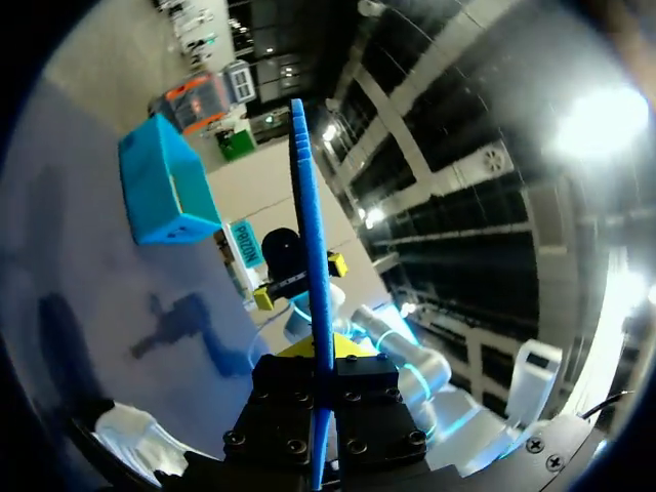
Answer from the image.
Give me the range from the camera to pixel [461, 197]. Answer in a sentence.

Along the camera's viewing axis, pixel [461, 197] is 4.22 m out.

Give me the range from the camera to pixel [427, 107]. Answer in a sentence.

Along the camera's viewing axis, pixel [427, 107] is 3.75 m out.

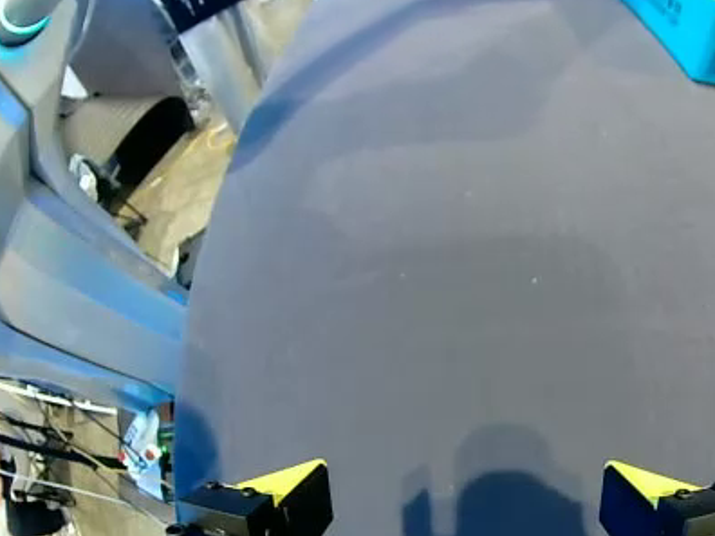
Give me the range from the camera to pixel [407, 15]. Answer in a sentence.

Along the camera's viewing axis, pixel [407, 15] is 0.58 m out.

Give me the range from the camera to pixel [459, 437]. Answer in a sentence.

Along the camera's viewing axis, pixel [459, 437] is 0.24 m out.

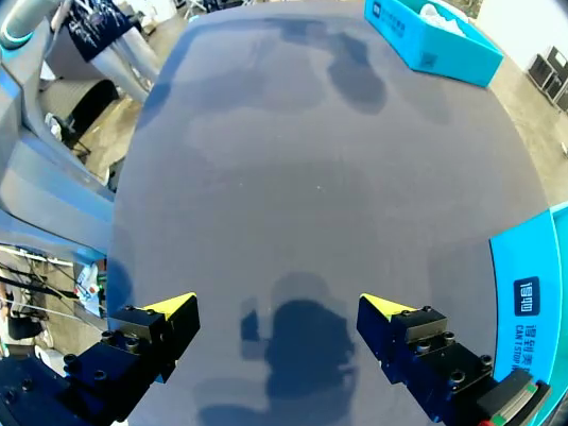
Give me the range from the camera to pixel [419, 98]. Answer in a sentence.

Along the camera's viewing axis, pixel [419, 98] is 0.35 m out.

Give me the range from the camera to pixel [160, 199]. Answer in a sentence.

Along the camera's viewing axis, pixel [160, 199] is 0.32 m out.

